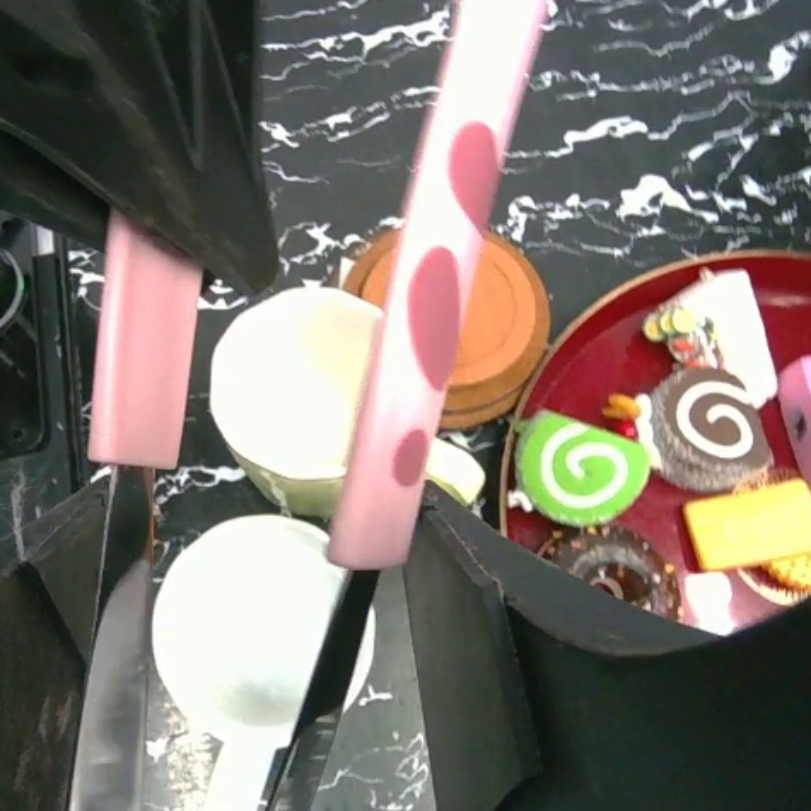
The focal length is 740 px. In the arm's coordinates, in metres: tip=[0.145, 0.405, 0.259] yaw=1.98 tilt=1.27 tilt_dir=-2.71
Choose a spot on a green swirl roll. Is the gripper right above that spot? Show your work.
Green swirl roll: pixel (584, 468)
Where the gripper would land: (305, 604)
Gap right in the image ≈ 0.129 m
Gap up in the image ≈ 0.065 m
Image right, in the arm's axes = (cos(yaw), sin(yaw)) = (cos(1.98), sin(1.98)) = (-0.398, 0.917)
Image up, in the arm's axes = (-sin(yaw), cos(yaw)) = (-0.917, -0.398)
Move = gap right × image right + gap up × image up = 0.129 × (-0.398, 0.917) + 0.065 × (-0.917, -0.398) = (-0.111, 0.092) m
New position = tip + move = (0.145, 0.405) + (-0.111, 0.092) = (0.034, 0.497) m
Length of the move = √((-0.111)² + 0.092²) = 0.144 m
Lined up (within 0.02 m)? 0.144 ≥ 0.02, so no
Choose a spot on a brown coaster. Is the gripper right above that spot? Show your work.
Brown coaster: pixel (509, 315)
Where the gripper would land: (305, 604)
Gap right in the image ≈ 0.104 m
Gap up in the image ≈ 0.147 m
Image right, in the arm's axes = (cos(yaw), sin(yaw)) = (cos(1.98), sin(1.98)) = (-0.398, 0.917)
Image up, in the arm's axes = (-sin(yaw), cos(yaw)) = (-0.917, -0.398)
Move = gap right × image right + gap up × image up = 0.104 × (-0.398, 0.917) + 0.147 × (-0.917, -0.398) = (-0.176, 0.037) m
New position = tip + move = (0.145, 0.405) + (-0.176, 0.037) = (-0.031, 0.442) m
Length of the move = √((-0.176)² + 0.037²) = 0.180 m
Lined up (within 0.02 m)? 0.180 ≥ 0.02, so no
